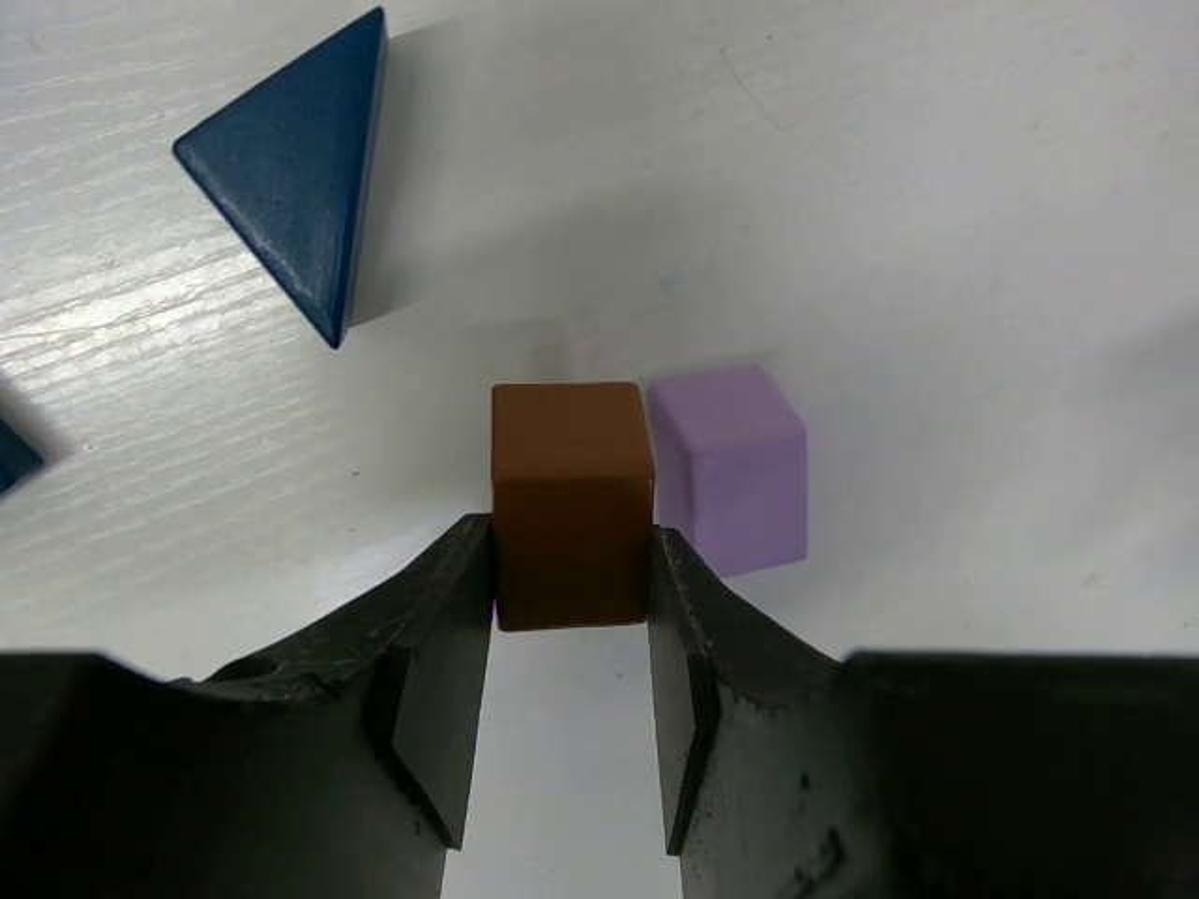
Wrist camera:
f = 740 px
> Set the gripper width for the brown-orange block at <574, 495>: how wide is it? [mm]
29 mm, roughly.
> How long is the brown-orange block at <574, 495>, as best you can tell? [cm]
Around 4.8 cm, longest side.
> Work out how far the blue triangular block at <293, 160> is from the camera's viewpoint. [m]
0.120 m.
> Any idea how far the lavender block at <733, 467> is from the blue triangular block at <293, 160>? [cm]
10.4 cm or so.
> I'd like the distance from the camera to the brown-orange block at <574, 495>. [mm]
Roughly 133 mm from the viewpoint.
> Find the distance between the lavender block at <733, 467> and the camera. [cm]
The lavender block at <733, 467> sits about 16.3 cm away.
